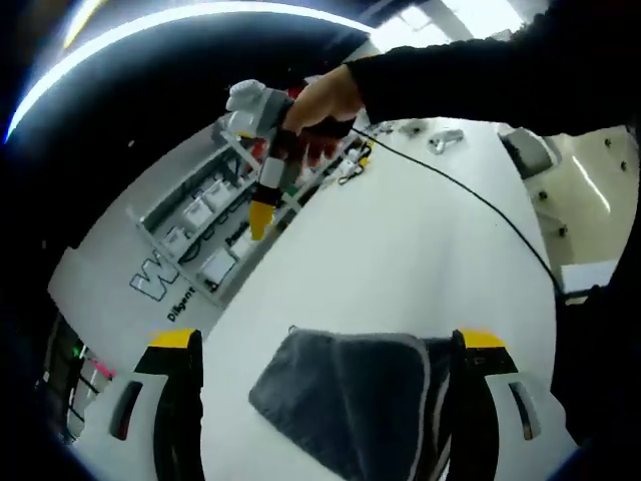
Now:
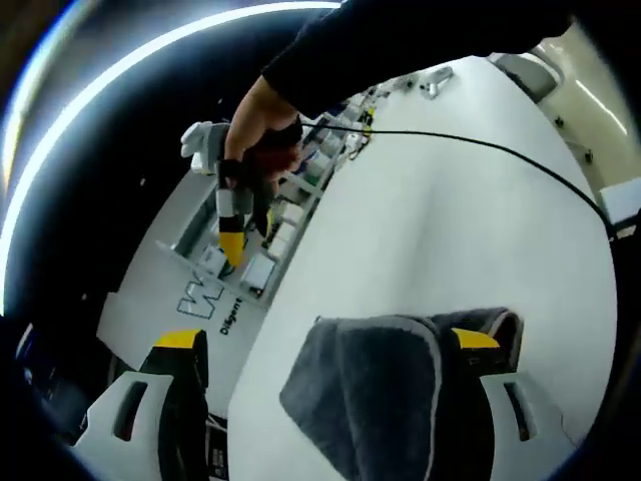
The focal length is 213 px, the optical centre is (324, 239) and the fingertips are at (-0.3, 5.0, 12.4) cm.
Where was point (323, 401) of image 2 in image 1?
[301, 403]
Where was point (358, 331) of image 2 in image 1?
[362, 342]
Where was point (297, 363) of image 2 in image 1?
[272, 366]
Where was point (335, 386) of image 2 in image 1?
[316, 390]
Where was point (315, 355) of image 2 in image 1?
[293, 360]
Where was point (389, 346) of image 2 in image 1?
[390, 357]
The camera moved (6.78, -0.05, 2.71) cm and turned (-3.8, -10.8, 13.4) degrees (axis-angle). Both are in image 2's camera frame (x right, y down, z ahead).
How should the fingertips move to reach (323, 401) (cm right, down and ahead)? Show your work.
Same point in image 1: (301, 403)
Lens distortion: too large to triangulate
Depth ≈ 22.1 cm
Right of the camera ≈ -0.1 cm
Down from the camera ≈ 21.3 cm
From the fingertips = (right, down, depth) - fingertips = (-0.1, 21.3, 22.1) - (-0.3, 5.0, 12.4) = (0.2, 16.3, 9.7) cm
If I closed now, would that point be between the fingertips? no
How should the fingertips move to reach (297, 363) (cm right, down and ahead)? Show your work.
Same point in image 1: (272, 366)
Lens distortion: significant, but it mostly cancels in the depth
Corrected for the turn = (272, 366) rotated by (3.8, 10.8, -13.4) degrees = (341, 349)
Shift in x = 341 - 297 = 44 px
Pixels from centre = 341 - 324 = 17 px
Depth = (focal length · move right - pixels from centre · move ahead) / shift = (213 · 6.78 - 17 · 2.71) / 44 = (1444.14 - 46.07) / 44 = 1398.07 / 44 = 31.8 cm
Right of the camera ≈ -4.4 cm
Down from the camera ≈ 21.0 cm
From the fingertips = (right, down, depth) - fingertips = (-4.4, 21.0, 31.8) - (-0.3, 5.0, 12.4) = (-4.1, 16.0, 19.4) cm
If I closed now, would that point be between the fingertips? no
